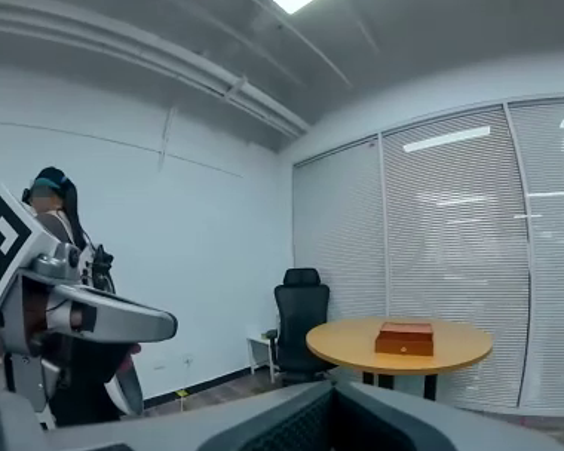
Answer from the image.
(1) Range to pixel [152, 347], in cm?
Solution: Maybe 162.9 cm.
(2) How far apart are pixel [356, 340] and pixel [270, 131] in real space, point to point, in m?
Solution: roughly 2.672 m
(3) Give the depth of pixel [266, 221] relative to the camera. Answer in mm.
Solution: The camera is 2618 mm from pixel [266, 221].
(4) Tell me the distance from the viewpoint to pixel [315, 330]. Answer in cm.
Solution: I'd say 119.8 cm.
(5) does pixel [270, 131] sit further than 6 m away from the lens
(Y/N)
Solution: N
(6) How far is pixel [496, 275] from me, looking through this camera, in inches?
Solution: Close to 41.6 in.
